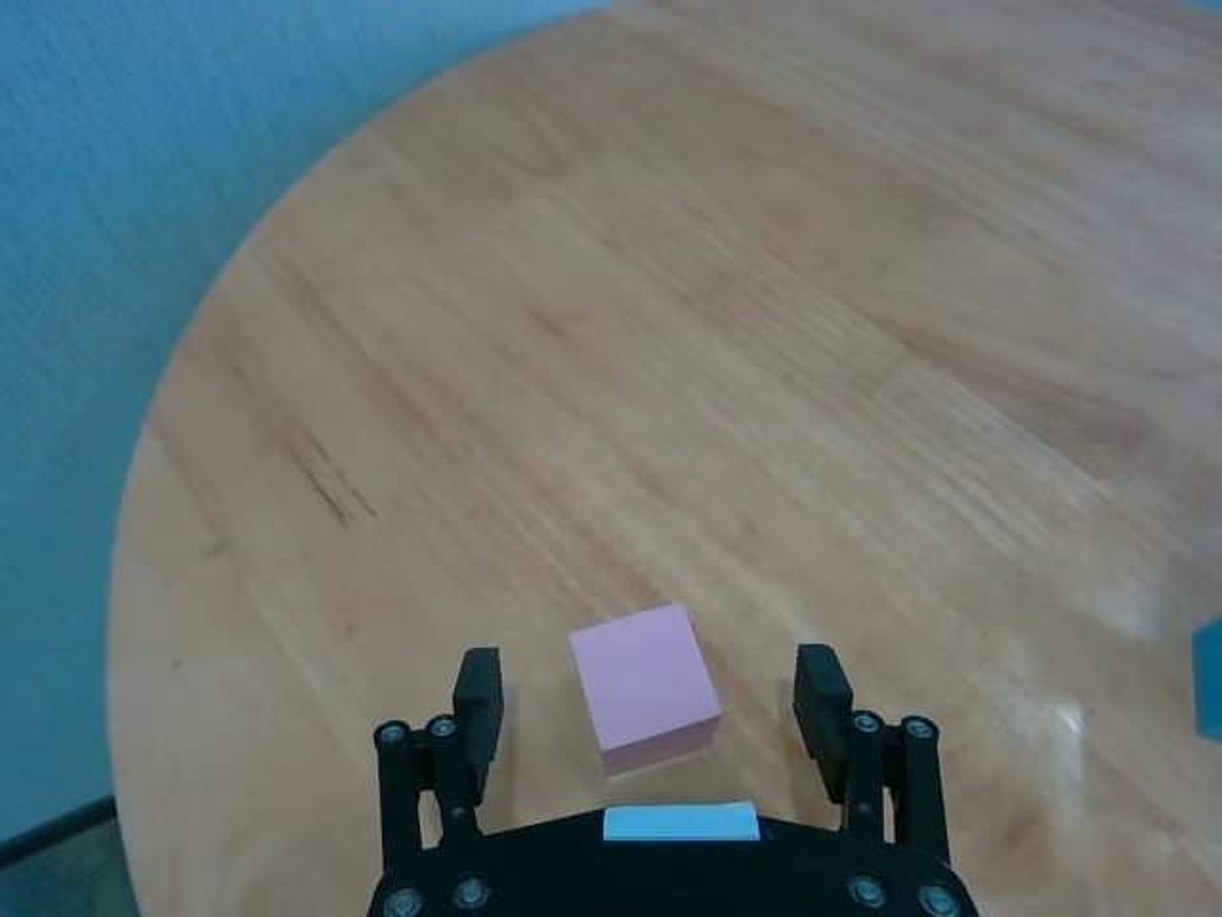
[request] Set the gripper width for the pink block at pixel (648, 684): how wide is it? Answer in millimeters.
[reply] roughly 29 millimeters
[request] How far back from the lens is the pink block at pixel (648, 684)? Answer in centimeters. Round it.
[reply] roughly 18 centimeters
